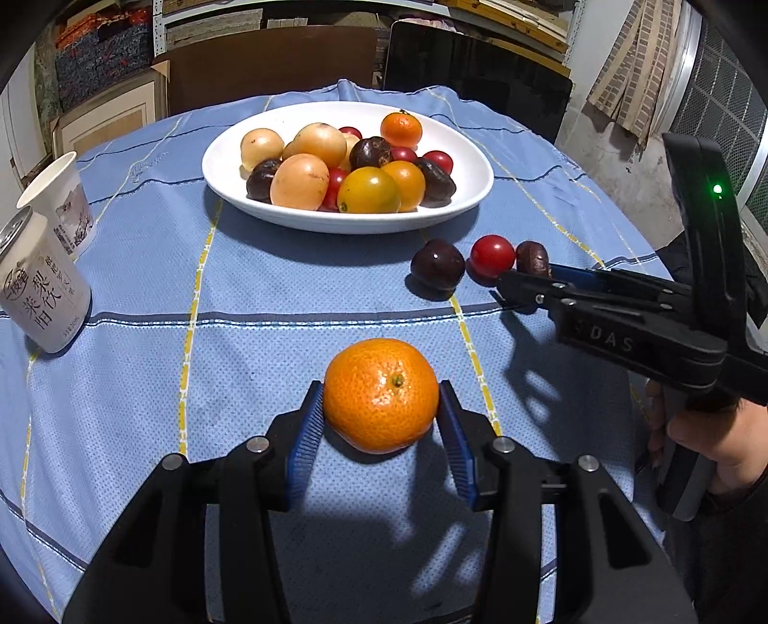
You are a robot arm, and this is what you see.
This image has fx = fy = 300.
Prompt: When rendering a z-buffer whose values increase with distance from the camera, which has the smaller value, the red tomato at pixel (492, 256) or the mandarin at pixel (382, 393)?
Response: The mandarin

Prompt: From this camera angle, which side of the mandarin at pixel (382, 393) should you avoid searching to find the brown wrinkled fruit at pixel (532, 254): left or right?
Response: Left

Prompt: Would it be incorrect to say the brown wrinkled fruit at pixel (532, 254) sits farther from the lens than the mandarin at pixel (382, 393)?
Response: No

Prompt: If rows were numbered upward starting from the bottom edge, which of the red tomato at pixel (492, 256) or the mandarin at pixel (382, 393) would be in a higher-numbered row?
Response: The red tomato

